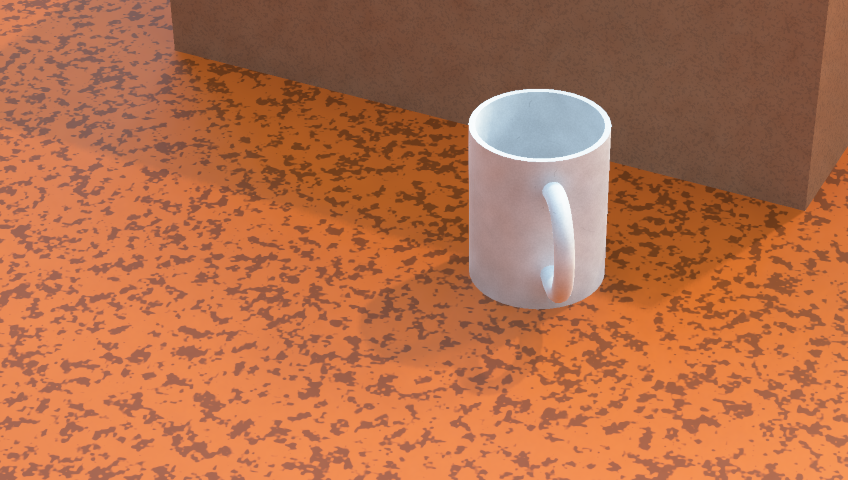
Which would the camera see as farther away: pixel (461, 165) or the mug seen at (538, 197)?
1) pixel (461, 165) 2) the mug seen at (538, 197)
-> 1)
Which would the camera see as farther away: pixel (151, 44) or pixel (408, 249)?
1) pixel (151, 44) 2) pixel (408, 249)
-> 1)
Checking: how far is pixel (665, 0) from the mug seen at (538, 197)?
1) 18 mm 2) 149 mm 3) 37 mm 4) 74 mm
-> 2)
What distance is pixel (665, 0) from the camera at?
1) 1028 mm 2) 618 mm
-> 1)
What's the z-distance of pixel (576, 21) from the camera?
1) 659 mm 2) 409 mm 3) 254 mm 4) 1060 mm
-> 4)
